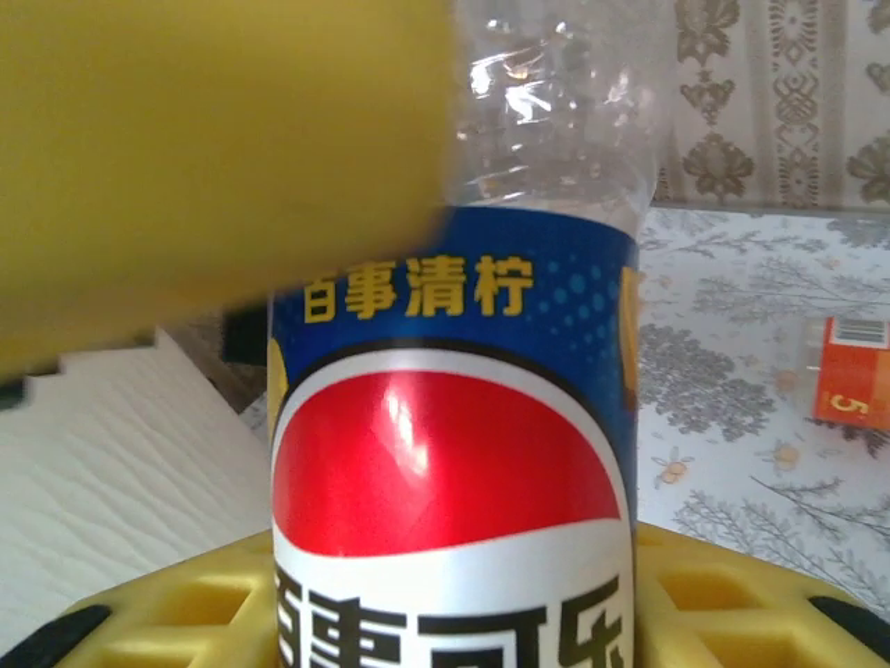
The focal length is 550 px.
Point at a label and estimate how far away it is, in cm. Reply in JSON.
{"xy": [452, 386], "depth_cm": 5.1}
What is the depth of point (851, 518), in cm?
27.7
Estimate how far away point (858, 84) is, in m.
0.397
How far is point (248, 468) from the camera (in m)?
0.426
